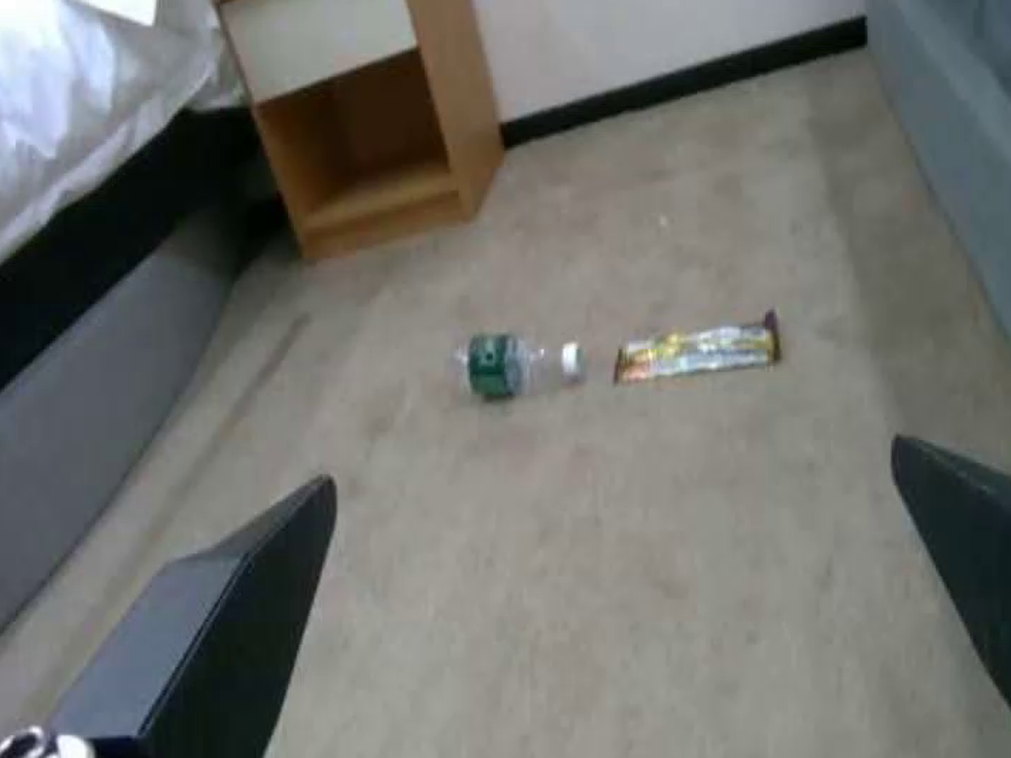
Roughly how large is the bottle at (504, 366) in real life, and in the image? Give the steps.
Physical size ≈ 16.6 cm
Endpoints: (459, 366), (584, 366)
Apparent size = 584 − 459 = 125 px
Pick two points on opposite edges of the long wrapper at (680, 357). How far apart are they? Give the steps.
Physical size ≈ 20.4 cm
Endpoints: (616, 372), (778, 336)
Apparent size = √((778 − 616)² + (372 − 336)²) = 166 px
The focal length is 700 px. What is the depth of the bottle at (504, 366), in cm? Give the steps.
Distance from the camera = focal length × physical size ÷ apparent size = 700 × 16.6 ÷ 125 = 93.0 cm
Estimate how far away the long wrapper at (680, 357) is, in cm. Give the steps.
Distance from the camera = focal length × physical size ÷ apparent size = 700 × 20.4 ÷ 166 = 86.0 cm
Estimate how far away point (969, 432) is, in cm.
66.9
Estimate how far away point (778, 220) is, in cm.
105.6
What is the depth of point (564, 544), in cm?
72.2
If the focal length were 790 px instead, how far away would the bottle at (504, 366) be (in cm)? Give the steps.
Distance from the camera = focal length × physical size ÷ apparent size = 790 × 16.6 ÷ 125 = 104.9 cm
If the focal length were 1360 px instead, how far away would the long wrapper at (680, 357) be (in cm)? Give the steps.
Distance from the camera = focal length × physical size ÷ apparent size = 1360 × 20.4 ÷ 166 = 167.1 cm
